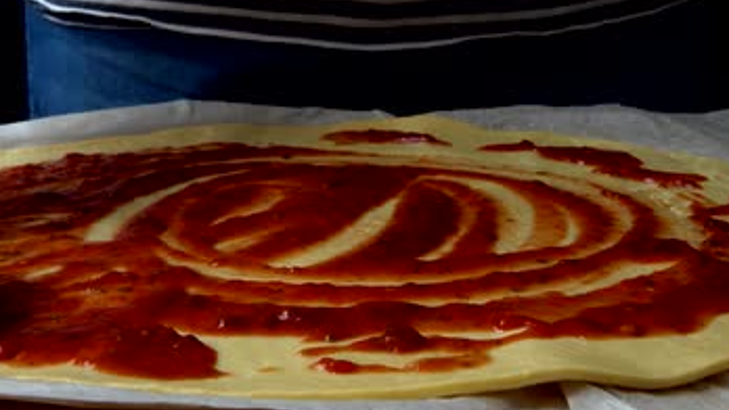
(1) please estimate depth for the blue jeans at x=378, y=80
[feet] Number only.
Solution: 4.0
